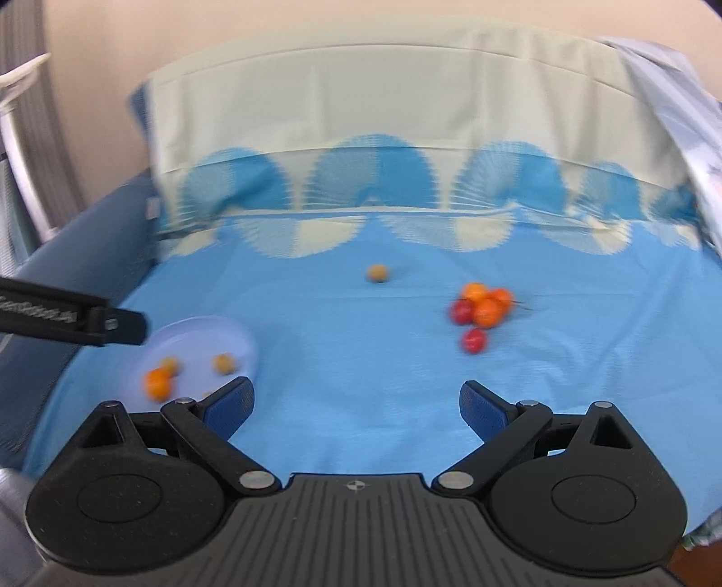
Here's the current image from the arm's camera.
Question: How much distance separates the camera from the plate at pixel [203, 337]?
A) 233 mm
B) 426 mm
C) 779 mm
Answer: B

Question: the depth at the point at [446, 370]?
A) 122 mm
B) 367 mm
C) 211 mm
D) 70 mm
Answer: B

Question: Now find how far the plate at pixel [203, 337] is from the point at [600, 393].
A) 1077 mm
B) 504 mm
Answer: B

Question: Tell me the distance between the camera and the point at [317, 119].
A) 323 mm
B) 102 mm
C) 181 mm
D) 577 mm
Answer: D

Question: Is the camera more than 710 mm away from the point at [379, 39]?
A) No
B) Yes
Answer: A

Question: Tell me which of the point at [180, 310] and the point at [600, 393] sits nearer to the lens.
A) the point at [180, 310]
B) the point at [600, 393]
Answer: B

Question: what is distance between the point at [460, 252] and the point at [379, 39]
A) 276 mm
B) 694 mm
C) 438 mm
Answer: C

